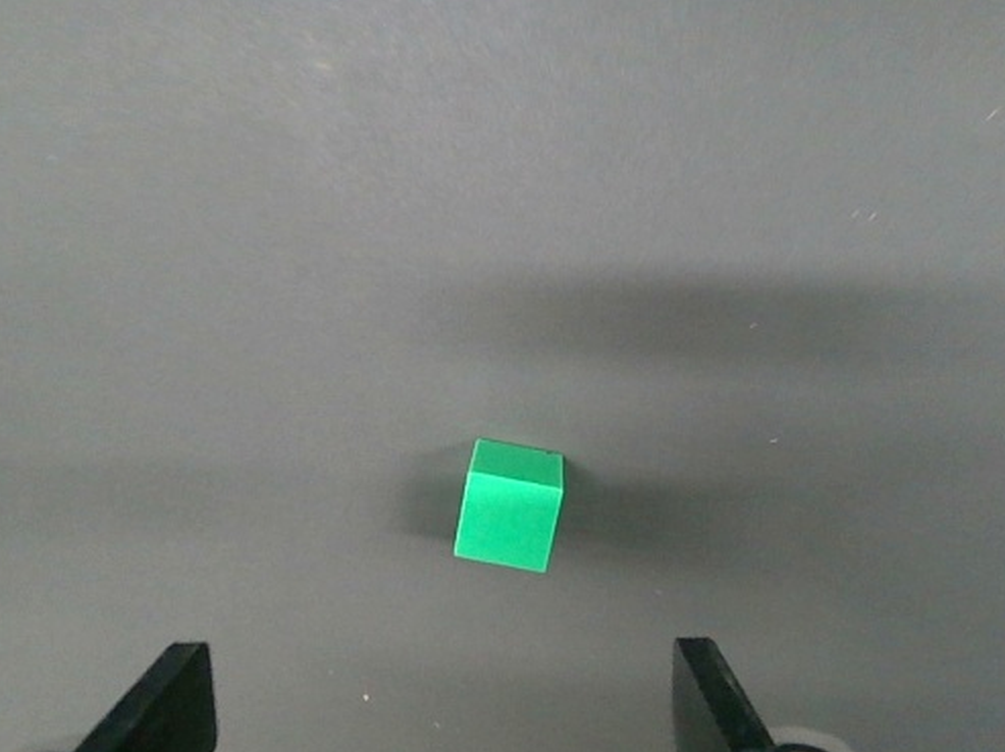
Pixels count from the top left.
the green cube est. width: 3.4 centimetres
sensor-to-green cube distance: 27.9 centimetres
